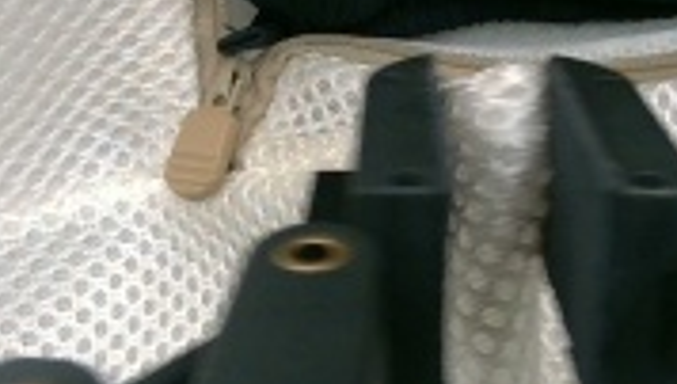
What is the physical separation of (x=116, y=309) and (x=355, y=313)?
8.3 cm

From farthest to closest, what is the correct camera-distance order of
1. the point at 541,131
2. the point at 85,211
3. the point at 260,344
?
the point at 85,211
the point at 541,131
the point at 260,344

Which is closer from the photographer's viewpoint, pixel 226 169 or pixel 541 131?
pixel 541 131

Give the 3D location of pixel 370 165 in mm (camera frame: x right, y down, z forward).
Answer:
(4, -3, 85)

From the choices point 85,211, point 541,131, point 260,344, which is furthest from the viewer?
point 85,211

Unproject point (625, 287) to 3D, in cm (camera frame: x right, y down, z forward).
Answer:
(2.8, 0.9, 7.9)

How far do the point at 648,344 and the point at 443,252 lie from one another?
0.023 metres

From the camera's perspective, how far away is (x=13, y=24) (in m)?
0.141

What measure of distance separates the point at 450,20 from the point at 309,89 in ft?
0.118

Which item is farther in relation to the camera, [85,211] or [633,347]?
[85,211]

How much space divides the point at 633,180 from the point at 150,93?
100 millimetres

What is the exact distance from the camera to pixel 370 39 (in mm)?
166

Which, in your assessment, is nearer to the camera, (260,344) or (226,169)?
(260,344)

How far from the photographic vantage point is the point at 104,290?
0.467 ft

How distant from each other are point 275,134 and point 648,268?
91 mm

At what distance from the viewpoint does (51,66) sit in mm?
141

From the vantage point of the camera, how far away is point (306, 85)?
0.157m

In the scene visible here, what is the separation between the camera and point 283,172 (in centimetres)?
15.0

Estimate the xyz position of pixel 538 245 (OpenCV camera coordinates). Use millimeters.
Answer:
(26, 7, 105)

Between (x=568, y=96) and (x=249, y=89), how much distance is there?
0.077m

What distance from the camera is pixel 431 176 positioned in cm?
8.3

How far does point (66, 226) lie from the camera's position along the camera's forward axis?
14.5 cm

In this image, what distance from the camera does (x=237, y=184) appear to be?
0.501 ft
